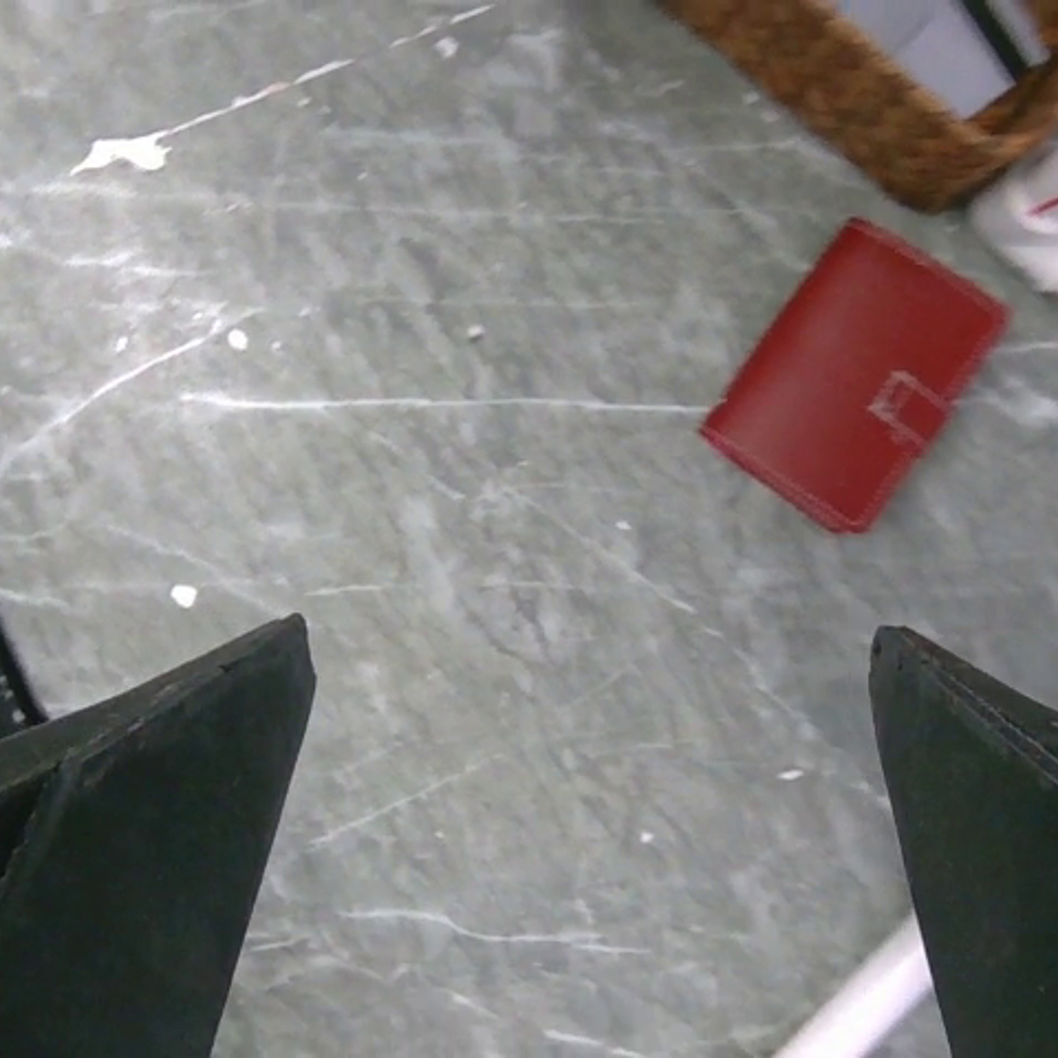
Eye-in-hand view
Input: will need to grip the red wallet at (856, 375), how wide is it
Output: About 107 mm
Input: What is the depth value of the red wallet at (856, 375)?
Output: About 367 mm
